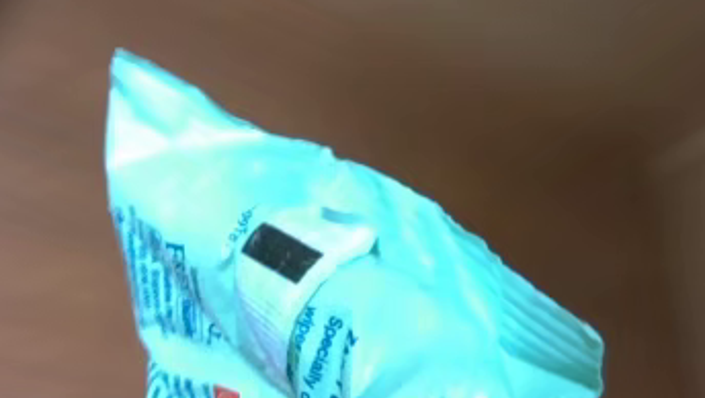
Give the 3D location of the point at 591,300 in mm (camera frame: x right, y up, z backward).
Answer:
(198, -84, -552)

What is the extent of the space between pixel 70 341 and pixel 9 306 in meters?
0.037

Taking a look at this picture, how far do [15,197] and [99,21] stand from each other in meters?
0.138

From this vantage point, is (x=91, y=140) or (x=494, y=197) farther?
(x=494, y=197)

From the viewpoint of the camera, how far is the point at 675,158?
683mm

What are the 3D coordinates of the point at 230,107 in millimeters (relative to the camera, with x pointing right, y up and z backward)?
(-85, 63, -463)

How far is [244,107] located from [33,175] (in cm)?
14.7

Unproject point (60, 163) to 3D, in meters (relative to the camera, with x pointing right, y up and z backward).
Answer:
(-0.174, 0.021, -0.394)

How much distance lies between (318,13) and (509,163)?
0.202 metres

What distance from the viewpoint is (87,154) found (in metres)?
0.403

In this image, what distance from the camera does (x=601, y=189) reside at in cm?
61.1

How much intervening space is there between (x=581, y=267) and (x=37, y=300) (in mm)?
415

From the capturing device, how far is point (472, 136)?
1.838ft

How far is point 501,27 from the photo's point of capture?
2.042ft

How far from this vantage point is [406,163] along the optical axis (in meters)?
0.516

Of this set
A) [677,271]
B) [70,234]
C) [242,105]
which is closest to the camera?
[70,234]

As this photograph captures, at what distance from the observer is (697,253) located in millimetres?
641

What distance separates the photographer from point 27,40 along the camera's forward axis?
41.4 cm

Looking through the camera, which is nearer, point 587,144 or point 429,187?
point 429,187

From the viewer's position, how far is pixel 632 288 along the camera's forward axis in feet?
1.905

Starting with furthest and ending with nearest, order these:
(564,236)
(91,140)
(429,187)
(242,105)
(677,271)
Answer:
(677,271) > (564,236) > (429,187) > (242,105) > (91,140)

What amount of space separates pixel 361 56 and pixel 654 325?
34.2 centimetres

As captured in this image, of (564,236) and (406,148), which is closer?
(406,148)
